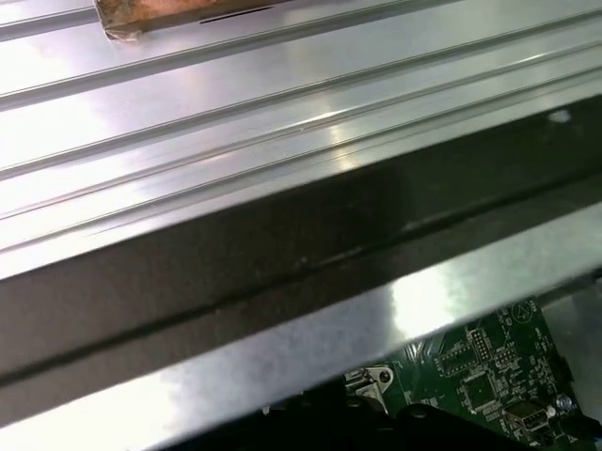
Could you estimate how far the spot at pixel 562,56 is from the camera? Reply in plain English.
The spot at pixel 562,56 sits about 25.1 centimeters away.
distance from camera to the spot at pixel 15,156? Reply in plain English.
19.4 centimeters or so.
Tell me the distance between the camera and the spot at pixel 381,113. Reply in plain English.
Depth: 22.7 centimeters.
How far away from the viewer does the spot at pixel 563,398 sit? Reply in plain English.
The depth is 19.5 centimeters.
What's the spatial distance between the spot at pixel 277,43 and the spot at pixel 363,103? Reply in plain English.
My estimate is 6.4 centimeters.
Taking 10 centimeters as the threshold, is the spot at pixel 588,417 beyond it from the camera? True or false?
true
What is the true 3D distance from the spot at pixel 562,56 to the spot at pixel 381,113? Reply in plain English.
About 13.9 centimeters.
